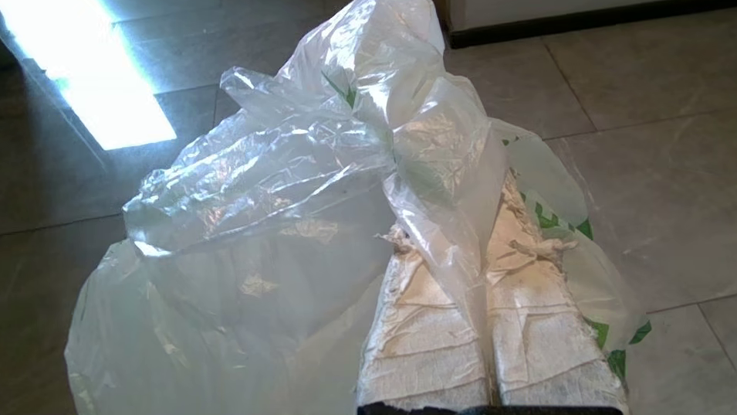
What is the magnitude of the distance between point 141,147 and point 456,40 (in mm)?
773

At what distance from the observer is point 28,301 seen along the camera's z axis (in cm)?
92.8

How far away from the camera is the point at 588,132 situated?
100.8cm

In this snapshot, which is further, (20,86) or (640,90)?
(20,86)

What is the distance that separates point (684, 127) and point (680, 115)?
0.124 feet

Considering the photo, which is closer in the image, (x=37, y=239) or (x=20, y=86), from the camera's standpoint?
(x=37, y=239)

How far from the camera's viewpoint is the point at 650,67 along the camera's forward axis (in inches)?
43.71

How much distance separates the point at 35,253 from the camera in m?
0.992

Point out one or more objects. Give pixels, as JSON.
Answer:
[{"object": "trash bag", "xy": [272, 228]}]

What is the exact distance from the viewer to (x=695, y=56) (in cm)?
111.9

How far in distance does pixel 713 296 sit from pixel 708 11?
2.918ft

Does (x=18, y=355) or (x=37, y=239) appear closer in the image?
(x=18, y=355)

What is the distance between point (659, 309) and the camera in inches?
29.55

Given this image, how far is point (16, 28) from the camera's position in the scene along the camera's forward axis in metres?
1.552

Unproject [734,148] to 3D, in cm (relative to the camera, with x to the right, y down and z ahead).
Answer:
(74.0, -11.9, 93.1)

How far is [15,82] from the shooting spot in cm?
136.3

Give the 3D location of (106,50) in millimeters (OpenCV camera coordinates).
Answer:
(-707, -427, 1416)

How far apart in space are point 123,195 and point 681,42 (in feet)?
4.367
